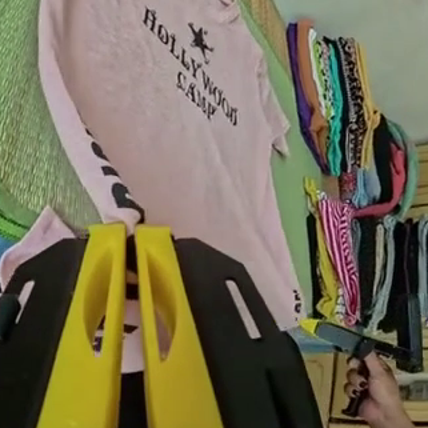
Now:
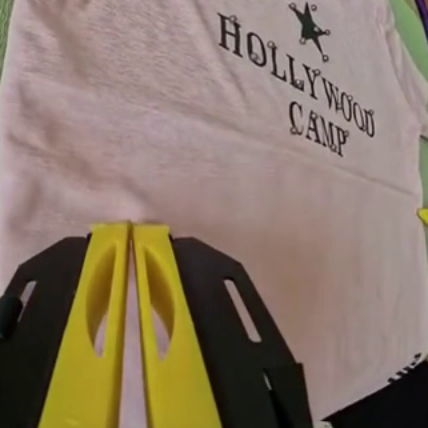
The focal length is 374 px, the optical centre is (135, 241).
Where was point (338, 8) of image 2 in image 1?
[223, 41]
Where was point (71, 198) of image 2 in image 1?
[63, 64]
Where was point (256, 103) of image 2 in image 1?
[160, 70]
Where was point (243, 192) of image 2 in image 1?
[148, 111]
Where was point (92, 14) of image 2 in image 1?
out of view
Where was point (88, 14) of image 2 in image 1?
out of view
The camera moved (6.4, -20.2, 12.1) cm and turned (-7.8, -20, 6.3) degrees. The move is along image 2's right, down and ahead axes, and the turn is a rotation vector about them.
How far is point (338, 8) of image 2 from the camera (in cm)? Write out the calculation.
In image 1: (223, 41)
Lens distortion: too large to triangulate
Depth by eye ≈ 43.6 cm
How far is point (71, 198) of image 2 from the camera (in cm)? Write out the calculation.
In image 1: (63, 64)
Lens distortion: too large to triangulate
Depth by eye ≈ 21.6 cm
